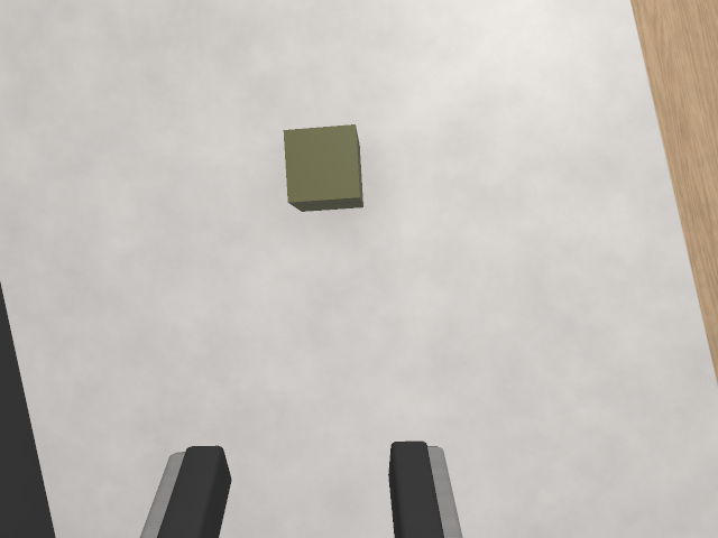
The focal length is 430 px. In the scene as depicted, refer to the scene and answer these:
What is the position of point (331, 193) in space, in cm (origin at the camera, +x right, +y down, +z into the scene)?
(-2.0, -5.5, 30.7)

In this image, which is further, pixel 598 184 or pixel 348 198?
pixel 598 184

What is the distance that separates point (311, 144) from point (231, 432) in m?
0.250

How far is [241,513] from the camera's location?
36.6 cm

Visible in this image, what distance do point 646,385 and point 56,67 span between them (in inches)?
22.37

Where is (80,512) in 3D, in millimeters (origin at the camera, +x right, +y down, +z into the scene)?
(-245, 214, 375)

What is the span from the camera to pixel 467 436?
35.5 centimetres

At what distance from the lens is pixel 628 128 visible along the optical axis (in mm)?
346

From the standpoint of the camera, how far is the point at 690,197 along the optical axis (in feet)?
3.519

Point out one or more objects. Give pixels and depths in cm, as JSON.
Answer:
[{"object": "block", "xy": [323, 168], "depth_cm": 30.8}]

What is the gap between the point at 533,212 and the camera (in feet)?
1.151

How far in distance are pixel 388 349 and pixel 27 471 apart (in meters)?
0.572

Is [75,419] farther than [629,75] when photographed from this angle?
Yes

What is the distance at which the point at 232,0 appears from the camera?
364 mm

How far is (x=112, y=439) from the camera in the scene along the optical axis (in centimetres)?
37.3

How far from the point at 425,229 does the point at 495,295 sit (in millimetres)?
79

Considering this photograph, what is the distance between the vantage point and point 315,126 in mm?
361

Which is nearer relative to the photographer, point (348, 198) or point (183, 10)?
point (348, 198)
